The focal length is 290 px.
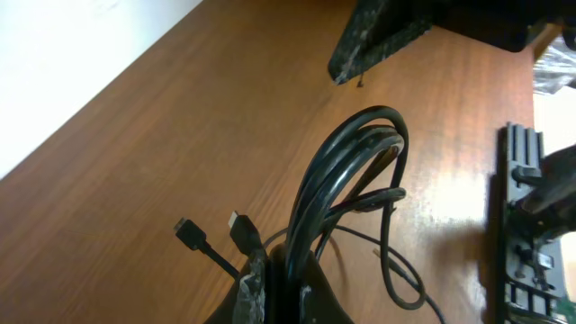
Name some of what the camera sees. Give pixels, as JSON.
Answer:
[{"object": "cables", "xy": [317, 180]}]

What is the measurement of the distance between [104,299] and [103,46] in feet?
1.471

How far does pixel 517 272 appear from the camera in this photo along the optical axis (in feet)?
1.238

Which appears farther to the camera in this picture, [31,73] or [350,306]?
[31,73]

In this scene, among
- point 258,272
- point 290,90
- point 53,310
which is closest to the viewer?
point 258,272

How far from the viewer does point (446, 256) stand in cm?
41.8

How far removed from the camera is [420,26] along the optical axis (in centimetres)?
16.9

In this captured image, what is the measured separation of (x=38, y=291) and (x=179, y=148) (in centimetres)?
26.9

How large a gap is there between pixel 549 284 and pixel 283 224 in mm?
352

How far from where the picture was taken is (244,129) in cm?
53.3

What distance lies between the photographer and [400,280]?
1.309ft

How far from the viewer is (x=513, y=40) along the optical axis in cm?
14.1

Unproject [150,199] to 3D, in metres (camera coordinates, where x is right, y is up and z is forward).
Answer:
(-0.215, -0.058, 0.454)

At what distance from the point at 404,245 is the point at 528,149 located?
0.971ft

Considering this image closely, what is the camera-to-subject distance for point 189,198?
0.456 meters

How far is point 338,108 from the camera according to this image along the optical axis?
0.567 m

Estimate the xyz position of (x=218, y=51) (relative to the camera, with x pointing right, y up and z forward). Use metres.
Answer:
(-0.157, 0.247, 0.650)

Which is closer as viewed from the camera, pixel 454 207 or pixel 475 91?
pixel 454 207
